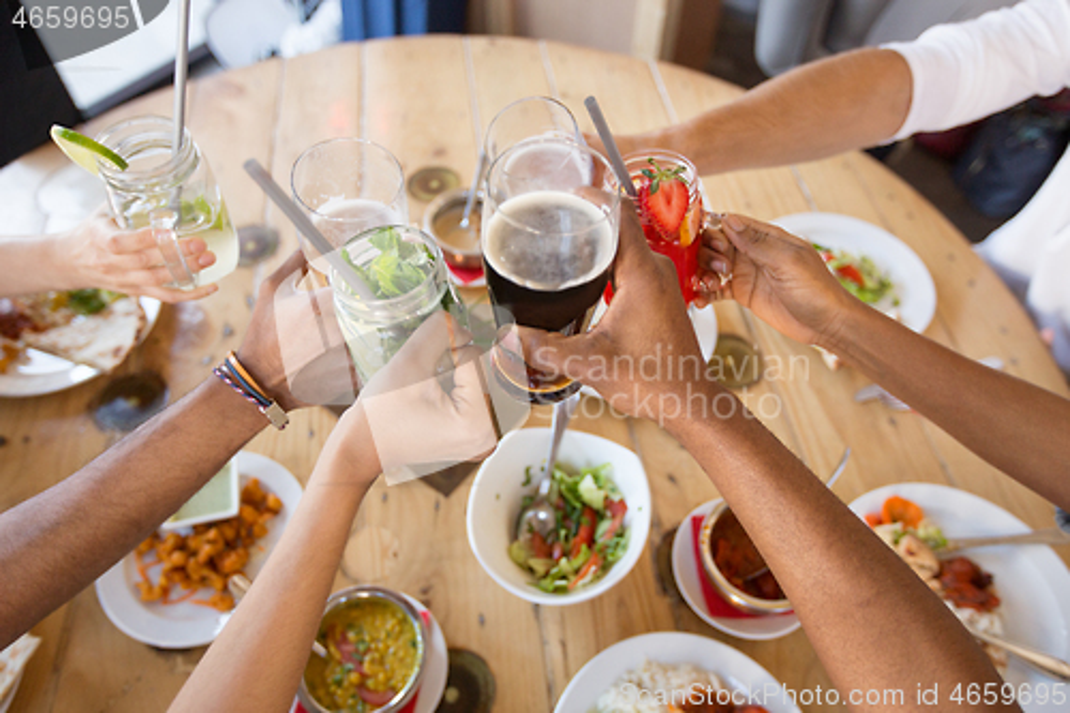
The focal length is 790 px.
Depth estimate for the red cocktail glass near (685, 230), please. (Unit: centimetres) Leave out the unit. 60.6
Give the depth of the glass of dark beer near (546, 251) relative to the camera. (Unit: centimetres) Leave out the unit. 48.8
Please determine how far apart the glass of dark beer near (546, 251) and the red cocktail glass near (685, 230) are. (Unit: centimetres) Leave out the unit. 16.3
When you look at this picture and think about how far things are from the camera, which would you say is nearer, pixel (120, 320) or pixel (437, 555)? pixel (437, 555)
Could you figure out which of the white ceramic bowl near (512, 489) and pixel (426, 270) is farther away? white ceramic bowl near (512, 489)
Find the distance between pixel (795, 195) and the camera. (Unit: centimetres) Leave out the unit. 92.7
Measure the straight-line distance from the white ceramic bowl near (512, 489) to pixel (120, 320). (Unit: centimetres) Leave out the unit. 42.8
